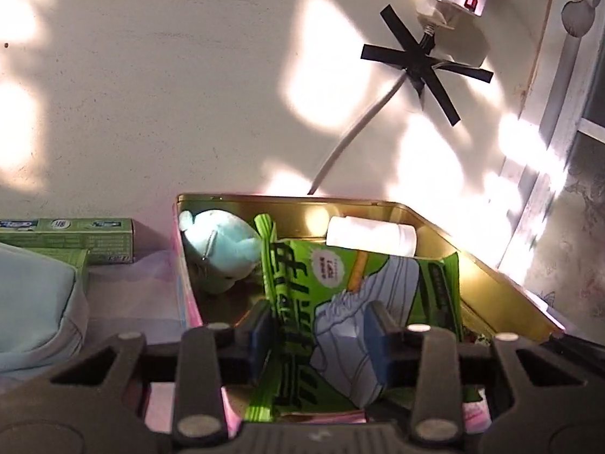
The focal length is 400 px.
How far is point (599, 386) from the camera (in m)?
0.064
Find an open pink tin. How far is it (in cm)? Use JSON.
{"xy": [490, 280], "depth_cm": 40.2}
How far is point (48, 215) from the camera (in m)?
0.358
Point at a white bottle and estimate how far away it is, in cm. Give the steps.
Position in the image: (371, 237)
Opposite edges: (327, 229), (416, 242)
Size in pixels = √((416 - 327)² + (242 - 229)²) = 90 px
Real size ≈ 11.2 cm
Depth = focal length × real size / size in pixels = 400 × 11.2 / 90 = 49.8 cm
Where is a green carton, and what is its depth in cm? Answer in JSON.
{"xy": [52, 231], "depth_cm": 34.2}
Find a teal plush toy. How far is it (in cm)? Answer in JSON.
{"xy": [219, 248], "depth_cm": 33.0}
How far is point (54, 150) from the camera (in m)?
0.334
